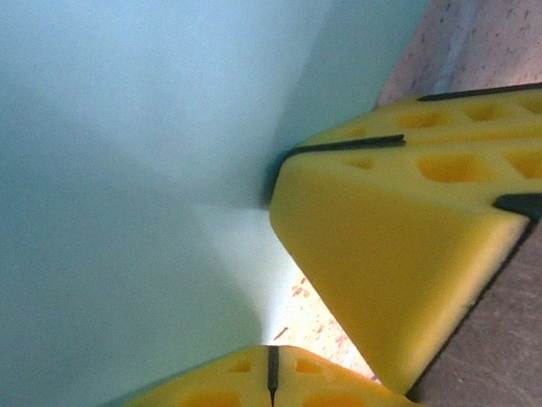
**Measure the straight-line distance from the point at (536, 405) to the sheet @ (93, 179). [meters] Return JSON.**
{"estimate_m": 0.072}

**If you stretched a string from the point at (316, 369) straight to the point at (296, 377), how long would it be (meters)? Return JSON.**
{"estimate_m": 0.006}

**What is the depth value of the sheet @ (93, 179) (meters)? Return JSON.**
{"estimate_m": 0.051}

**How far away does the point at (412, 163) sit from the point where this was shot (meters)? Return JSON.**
{"estimate_m": 0.063}

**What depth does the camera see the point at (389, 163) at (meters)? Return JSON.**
{"estimate_m": 0.065}

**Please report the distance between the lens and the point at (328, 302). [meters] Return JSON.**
{"estimate_m": 0.070}

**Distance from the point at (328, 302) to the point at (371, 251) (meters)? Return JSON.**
{"estimate_m": 0.014}

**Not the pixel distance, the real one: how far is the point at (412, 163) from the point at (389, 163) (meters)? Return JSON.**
{"estimate_m": 0.003}

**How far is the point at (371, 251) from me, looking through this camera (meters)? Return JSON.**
{"estimate_m": 0.061}

